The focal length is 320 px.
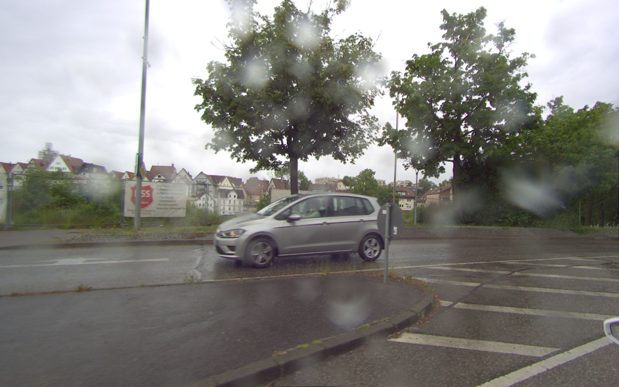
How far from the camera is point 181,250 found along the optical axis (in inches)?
318

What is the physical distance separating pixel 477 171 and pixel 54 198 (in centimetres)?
2036

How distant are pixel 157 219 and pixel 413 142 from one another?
553 inches

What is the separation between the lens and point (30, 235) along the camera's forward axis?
980 centimetres

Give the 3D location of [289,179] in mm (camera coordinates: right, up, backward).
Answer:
(-846, 610, -12345)

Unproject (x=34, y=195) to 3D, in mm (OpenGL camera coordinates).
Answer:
(-12294, 0, -14094)

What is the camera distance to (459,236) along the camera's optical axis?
1297 centimetres

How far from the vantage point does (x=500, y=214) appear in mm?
15615

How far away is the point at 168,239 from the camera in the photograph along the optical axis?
905cm

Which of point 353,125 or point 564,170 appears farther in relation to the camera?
point 564,170

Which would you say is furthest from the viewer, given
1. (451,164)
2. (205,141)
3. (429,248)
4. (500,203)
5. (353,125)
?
(451,164)

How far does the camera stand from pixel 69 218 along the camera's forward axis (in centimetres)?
1280

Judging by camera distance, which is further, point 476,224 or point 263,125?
point 476,224

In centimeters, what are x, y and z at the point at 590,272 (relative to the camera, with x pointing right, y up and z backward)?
(601, -159, -686)

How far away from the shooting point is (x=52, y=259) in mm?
6695

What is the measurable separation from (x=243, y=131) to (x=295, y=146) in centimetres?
183

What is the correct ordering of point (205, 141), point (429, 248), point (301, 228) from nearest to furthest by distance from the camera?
point (301, 228) → point (429, 248) → point (205, 141)

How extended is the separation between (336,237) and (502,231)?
10546mm

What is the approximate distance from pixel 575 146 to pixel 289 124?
1611cm

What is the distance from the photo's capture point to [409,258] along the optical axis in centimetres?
797

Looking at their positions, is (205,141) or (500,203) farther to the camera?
(500,203)

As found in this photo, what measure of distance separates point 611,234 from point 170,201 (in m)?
22.1

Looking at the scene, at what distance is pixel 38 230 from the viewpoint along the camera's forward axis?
1106cm
